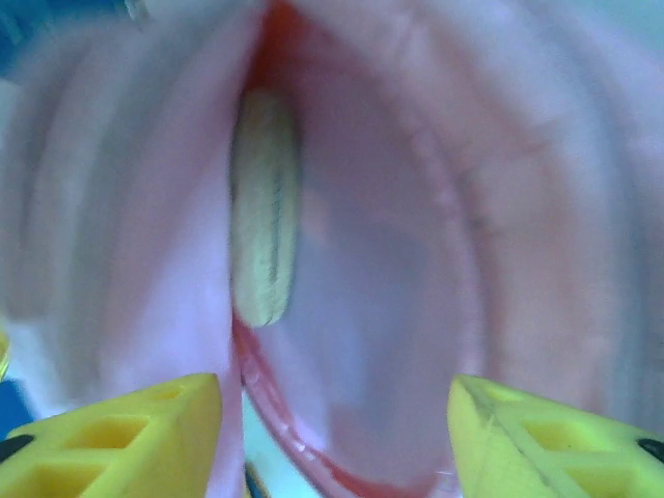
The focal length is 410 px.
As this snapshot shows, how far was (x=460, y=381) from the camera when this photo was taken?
0.088 metres

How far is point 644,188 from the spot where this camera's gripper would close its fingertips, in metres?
0.105

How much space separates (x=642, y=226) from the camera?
114 mm

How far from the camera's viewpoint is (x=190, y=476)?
3.00 inches

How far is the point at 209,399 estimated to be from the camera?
0.284 feet

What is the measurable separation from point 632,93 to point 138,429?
0.515ft

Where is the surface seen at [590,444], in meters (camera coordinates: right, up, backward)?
(0.043, -0.032, -0.067)

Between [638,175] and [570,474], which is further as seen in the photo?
[638,175]

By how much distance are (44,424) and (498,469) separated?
77 millimetres

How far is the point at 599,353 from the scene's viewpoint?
0.122m

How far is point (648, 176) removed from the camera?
0.383 ft

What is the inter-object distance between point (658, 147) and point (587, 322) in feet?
0.181

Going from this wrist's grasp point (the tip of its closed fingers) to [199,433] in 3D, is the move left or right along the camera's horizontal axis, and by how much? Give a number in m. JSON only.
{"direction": "left", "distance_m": 0.027}

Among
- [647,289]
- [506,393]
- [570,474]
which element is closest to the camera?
[570,474]

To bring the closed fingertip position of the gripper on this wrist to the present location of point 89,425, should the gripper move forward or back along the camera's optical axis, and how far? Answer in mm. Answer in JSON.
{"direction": "back", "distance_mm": 25}

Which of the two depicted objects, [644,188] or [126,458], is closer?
[126,458]

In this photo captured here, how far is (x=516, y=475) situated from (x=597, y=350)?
0.261 feet

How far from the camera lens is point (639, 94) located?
122 millimetres

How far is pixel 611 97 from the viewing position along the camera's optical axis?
0.404 feet

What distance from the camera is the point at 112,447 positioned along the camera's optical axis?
2.90 inches

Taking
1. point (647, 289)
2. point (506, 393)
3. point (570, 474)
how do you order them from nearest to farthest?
point (570, 474), point (506, 393), point (647, 289)

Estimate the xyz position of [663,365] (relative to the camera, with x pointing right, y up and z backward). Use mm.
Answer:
(92, -32, -112)

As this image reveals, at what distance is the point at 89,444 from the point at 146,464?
0.058 feet

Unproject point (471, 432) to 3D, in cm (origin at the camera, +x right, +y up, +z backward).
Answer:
(2.8, -3.7, -8.1)

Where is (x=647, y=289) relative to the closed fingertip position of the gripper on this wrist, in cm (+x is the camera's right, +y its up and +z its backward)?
(8.8, 2.2, -1.9)

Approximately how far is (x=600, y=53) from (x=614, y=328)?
0.279 feet
